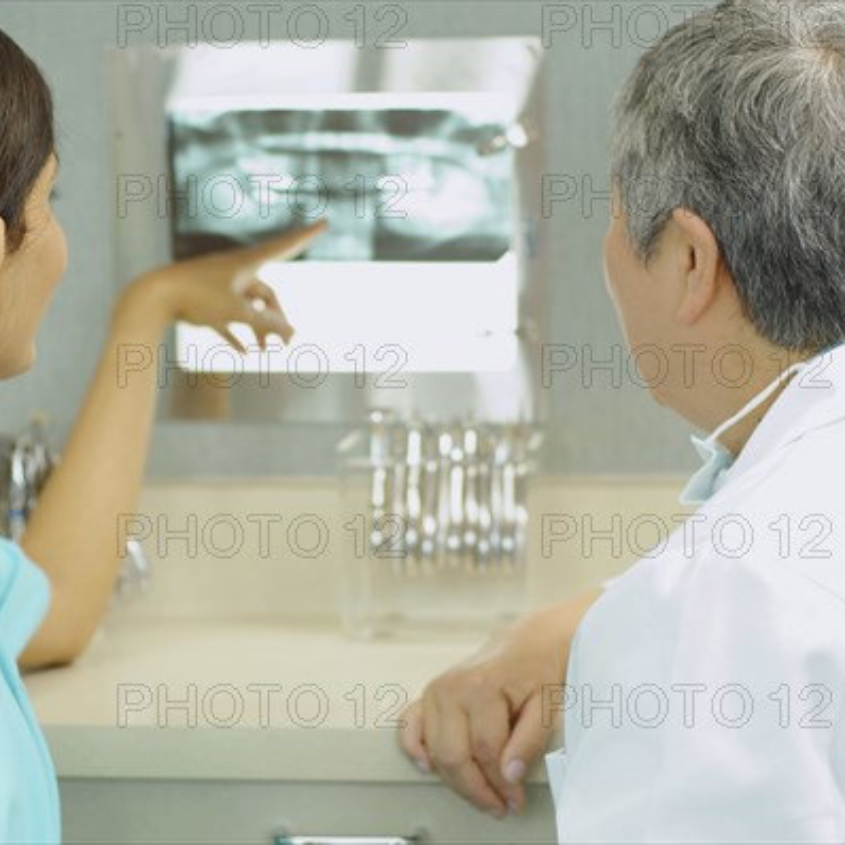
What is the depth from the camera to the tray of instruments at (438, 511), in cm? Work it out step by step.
Edges: (378, 412), (378, 637)
Real span across the line of sight ≈ 18.7 cm
Span in pixels = 637 - 412 = 225 px
Focal length ≈ 3270 px
Distance = focal length × real span / span in pixels = 3270 × 18.7 / 225 = 271.8 cm
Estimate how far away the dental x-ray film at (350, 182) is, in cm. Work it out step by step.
Edges: (169, 182), (515, 182)
Real span across the line of sight ≈ 29.7 cm
Span in pixels = 515 - 169 = 346 px
Distance = focal length × real span / span in pixels = 3270 × 29.7 / 346 = 280.7 cm
